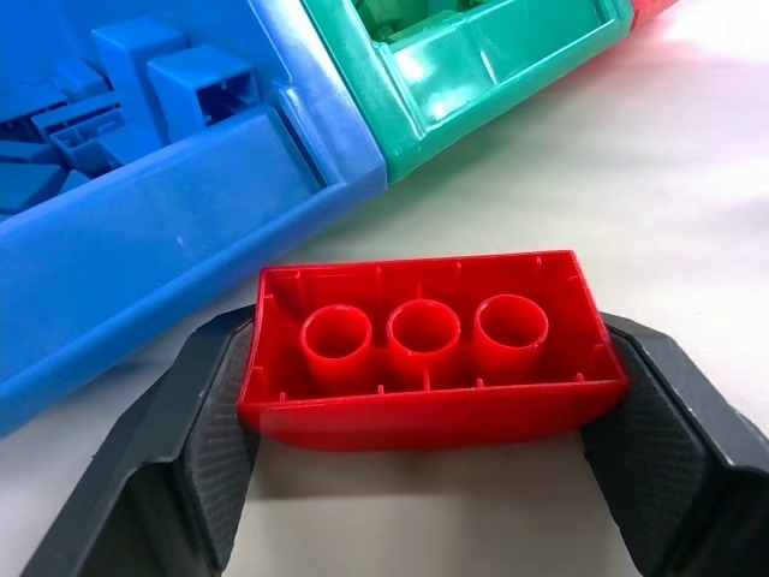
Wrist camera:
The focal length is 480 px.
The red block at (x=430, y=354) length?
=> 2.3 inches
